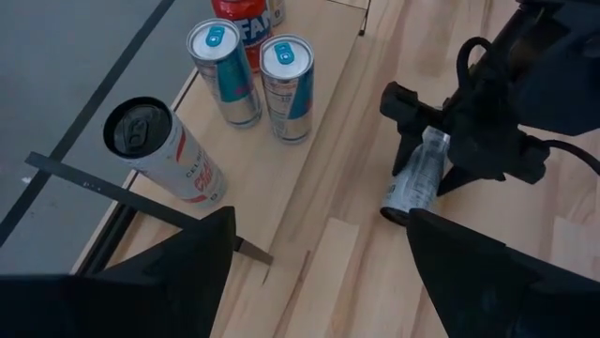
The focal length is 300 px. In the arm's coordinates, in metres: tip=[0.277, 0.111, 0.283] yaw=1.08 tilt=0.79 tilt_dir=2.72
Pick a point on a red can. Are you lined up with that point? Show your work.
Red can: at (253, 15)
Where the gripper would land if lowered straight down: (326, 287)
Offset right in the picture ≈ -0.074 m
Offset up in the picture ≈ 0.277 m
Picture right, in the arm's axes = (cos(yaw), sin(yaw)) = (cos(1.08), sin(1.08)) = (0.471, 0.882)
Picture up, in the arm's axes = (-sin(yaw), cos(yaw)) = (-0.882, 0.471)
Move = offset right × picture right + offset up × picture up = -0.074 × (0.471, 0.882) + 0.277 × (-0.882, 0.471) = (-0.279, 0.065) m
Target = tip + move = (0.277, 0.111) + (-0.279, 0.065) = (-0.002, 0.176) m
Distance to move = √((-0.279)² + 0.065²) = 0.286 m
Lined up (within 0.02 m)? 0.286 ≥ 0.02, so no
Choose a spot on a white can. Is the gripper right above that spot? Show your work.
White can: at (148, 137)
Where the gripper would land if lowered straight down: (326, 287)
Offset right in the picture ≈ -0.134 m
Offset up in the picture ≈ 0.093 m
Picture right, in the arm's axes = (cos(yaw), sin(yaw)) = (cos(1.08), sin(1.08)) = (0.471, 0.882)
Picture up, in the arm's axes = (-sin(yaw), cos(yaw)) = (-0.882, 0.471)
Move = offset right × picture right + offset up × picture up = -0.134 × (0.471, 0.882) + 0.093 × (-0.882, 0.471) = (-0.145, -0.074) m
Target = tip + move = (0.277, 0.111) + (-0.145, -0.074) = (0.132, 0.037) m
Distance to move = √((-0.145)² + (-0.074)²) = 0.163 m
Lined up (within 0.02 m)? 0.163 ≥ 0.02, so no
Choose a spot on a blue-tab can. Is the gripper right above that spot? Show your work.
Blue-tab can: at (216, 46)
Where the gripper would land if lowered straight down: (326, 287)
Offset right in the picture ≈ -0.099 m
Offset up in the picture ≈ 0.200 m
Picture right, in the arm's axes = (cos(yaw), sin(yaw)) = (cos(1.08), sin(1.08)) = (0.471, 0.882)
Picture up, in the arm's axes = (-sin(yaw), cos(yaw)) = (-0.882, 0.471)
Move = offset right × picture right + offset up × picture up = -0.099 × (0.471, 0.882) + 0.200 × (-0.882, 0.471) = (-0.223, 0.007) m
Target = tip + move = (0.277, 0.111) + (-0.223, 0.007) = (0.054, 0.118) m
Distance to move = √((-0.223)² + 0.007²) = 0.223 m
Lined up (within 0.02 m)? 0.223 ≥ 0.02, so no
